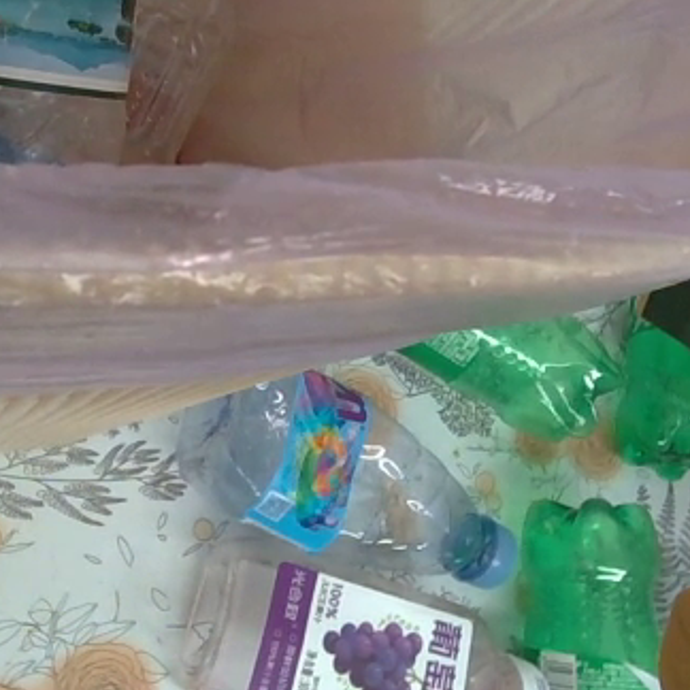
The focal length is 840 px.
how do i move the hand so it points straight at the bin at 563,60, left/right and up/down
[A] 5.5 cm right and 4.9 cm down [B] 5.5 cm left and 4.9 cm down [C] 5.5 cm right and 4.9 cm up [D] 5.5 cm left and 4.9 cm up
C
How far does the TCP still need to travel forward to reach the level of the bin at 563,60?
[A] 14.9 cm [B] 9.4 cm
B
